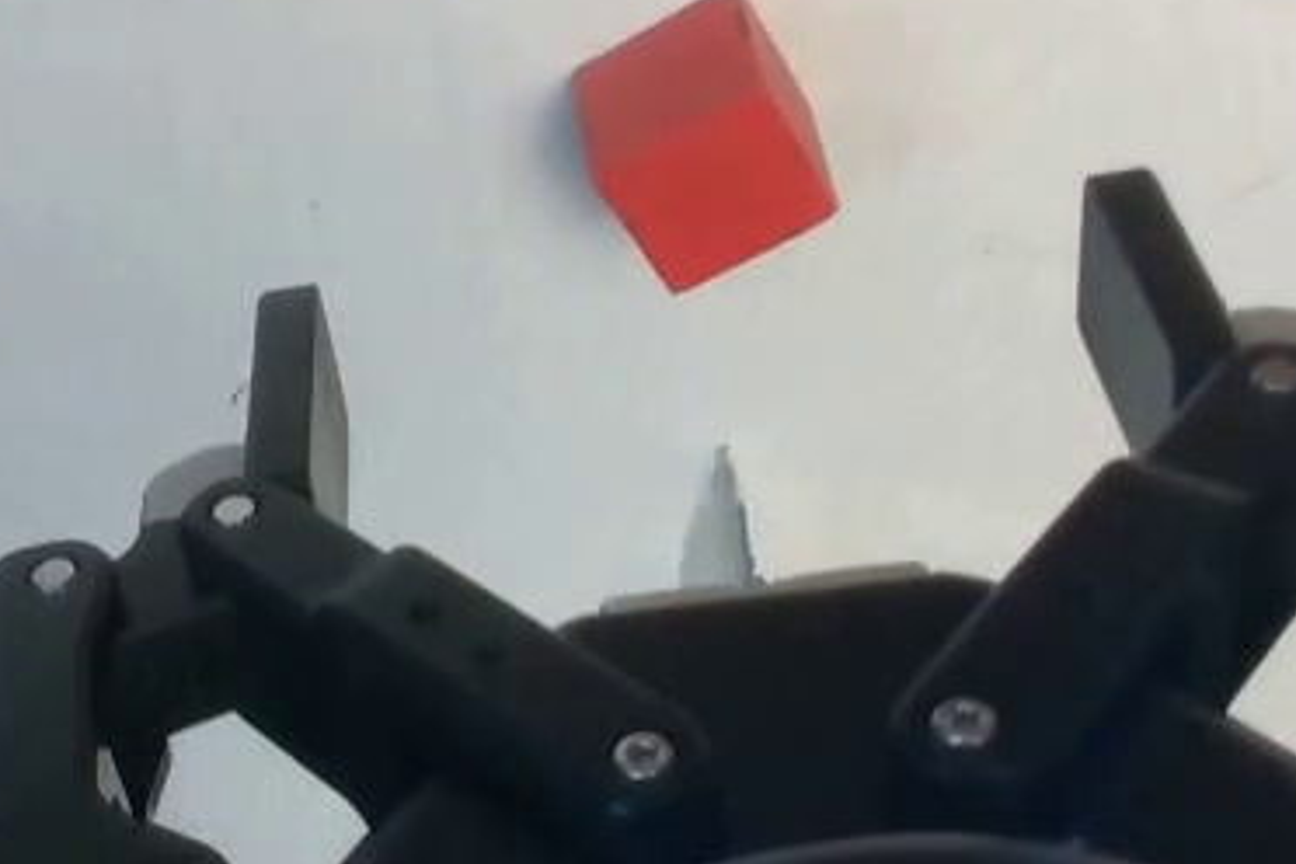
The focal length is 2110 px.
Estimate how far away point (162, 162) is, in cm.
59.5
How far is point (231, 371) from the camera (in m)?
0.65
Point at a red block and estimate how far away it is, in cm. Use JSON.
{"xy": [702, 134], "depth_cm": 53.1}
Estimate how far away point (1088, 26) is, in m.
0.57
